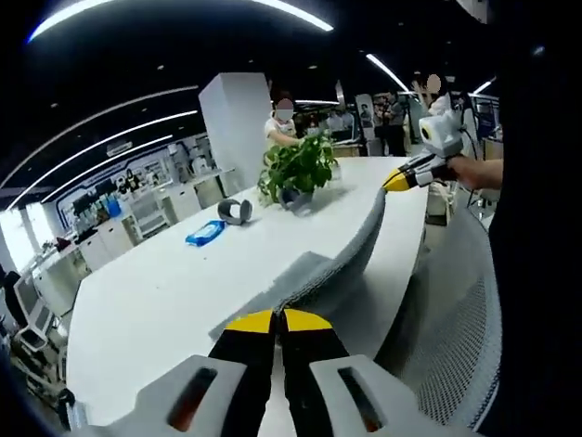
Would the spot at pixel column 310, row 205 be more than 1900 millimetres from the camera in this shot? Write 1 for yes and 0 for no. 0
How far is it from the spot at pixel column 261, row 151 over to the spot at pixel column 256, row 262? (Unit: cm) approximately 345.9 centimetres
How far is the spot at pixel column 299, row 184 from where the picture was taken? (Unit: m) approximately 0.828 metres
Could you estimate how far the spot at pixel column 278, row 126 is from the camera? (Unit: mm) approximately 1662 millimetres
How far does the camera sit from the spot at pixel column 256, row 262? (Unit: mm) approximately 555 millimetres
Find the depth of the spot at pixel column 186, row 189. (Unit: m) approximately 2.635 metres
